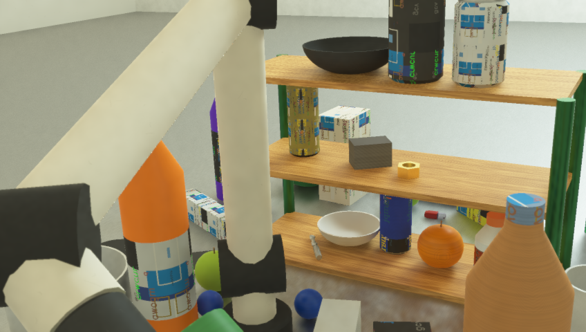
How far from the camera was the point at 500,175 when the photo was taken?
39.48 inches

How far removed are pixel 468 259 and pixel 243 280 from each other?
42.0cm

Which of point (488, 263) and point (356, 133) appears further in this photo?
point (356, 133)

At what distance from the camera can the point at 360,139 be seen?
3.510ft

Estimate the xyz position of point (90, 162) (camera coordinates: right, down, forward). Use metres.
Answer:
(-0.143, -0.002, 0.467)

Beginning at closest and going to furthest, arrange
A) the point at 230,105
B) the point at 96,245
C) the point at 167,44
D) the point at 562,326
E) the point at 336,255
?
the point at 96,245 → the point at 562,326 → the point at 167,44 → the point at 230,105 → the point at 336,255

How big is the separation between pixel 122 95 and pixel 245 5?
20.8 centimetres

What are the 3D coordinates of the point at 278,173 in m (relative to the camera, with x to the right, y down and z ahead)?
(-0.023, 0.012, 1.056)

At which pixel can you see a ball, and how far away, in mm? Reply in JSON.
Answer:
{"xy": [209, 301], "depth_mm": 940}

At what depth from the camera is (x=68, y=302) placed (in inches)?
15.42

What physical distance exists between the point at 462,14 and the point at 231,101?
0.340m

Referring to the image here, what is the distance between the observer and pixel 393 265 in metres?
1.068

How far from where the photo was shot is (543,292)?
20.60 inches

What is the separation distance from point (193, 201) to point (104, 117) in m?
0.779

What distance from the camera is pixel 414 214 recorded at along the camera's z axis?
4.192ft

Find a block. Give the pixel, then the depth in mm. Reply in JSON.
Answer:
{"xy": [370, 152], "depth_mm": 1046}

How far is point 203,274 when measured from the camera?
1003mm

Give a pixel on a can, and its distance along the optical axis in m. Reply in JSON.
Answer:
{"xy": [395, 224], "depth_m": 1.080}

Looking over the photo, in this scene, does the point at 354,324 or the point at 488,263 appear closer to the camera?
the point at 488,263

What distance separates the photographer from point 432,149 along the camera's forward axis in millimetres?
1649
